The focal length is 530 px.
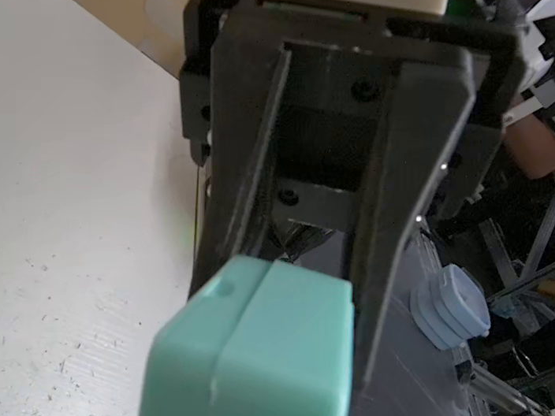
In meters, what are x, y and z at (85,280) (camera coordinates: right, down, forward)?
(-0.152, 0.055, 0.396)

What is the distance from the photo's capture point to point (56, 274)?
38.0 cm

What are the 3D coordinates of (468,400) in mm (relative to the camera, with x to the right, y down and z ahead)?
(276, 269, 793)

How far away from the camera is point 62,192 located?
0.429 meters

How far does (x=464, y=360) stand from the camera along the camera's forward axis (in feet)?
2.720

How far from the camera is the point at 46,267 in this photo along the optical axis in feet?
1.234

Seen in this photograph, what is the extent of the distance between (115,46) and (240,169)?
1.765ft

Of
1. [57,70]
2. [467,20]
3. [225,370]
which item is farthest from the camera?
[57,70]

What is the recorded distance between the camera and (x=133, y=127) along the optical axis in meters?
0.553

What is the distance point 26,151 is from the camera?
42.4cm

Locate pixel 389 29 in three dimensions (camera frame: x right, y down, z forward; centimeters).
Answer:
(2.8, -4.4, 15.0)

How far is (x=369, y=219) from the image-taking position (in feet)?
0.420

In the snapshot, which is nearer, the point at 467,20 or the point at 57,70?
the point at 467,20

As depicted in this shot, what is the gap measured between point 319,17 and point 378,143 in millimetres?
40

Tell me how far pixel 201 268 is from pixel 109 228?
34.4 centimetres

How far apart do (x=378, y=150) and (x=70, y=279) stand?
319 millimetres

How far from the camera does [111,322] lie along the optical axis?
1.294 ft

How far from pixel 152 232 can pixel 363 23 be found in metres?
0.370

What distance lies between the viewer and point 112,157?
0.501 metres

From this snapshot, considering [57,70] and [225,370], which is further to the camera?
[57,70]

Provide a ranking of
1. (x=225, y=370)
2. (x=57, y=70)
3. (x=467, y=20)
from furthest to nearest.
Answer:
(x=57, y=70)
(x=467, y=20)
(x=225, y=370)

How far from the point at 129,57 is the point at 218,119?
0.531 m
